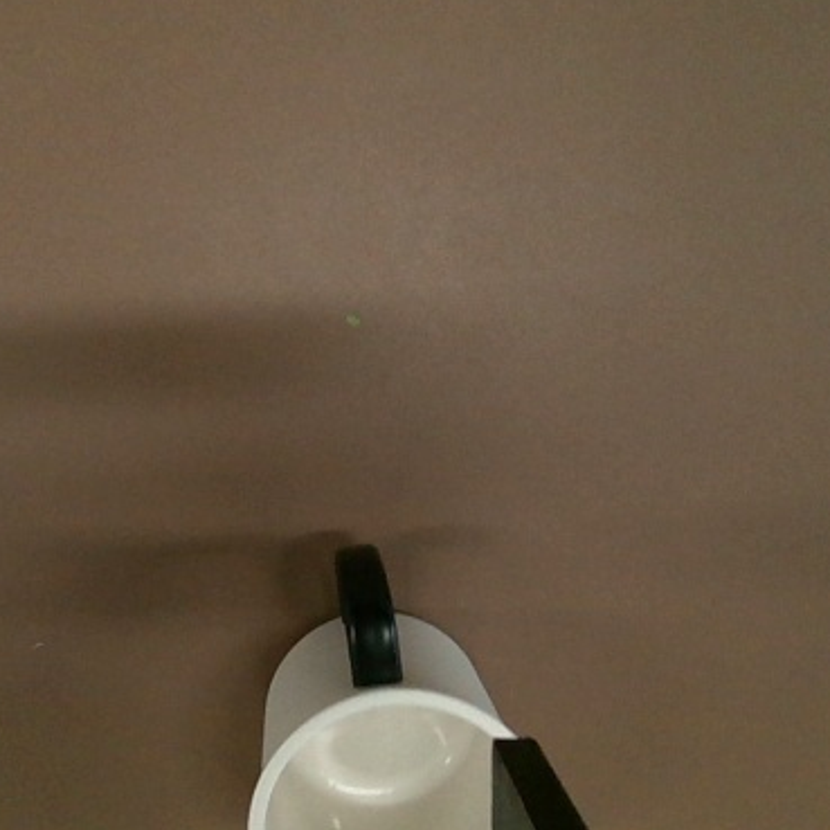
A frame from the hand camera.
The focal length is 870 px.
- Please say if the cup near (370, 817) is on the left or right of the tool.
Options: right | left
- right
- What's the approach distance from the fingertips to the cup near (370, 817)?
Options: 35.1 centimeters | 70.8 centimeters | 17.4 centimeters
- 17.4 centimeters
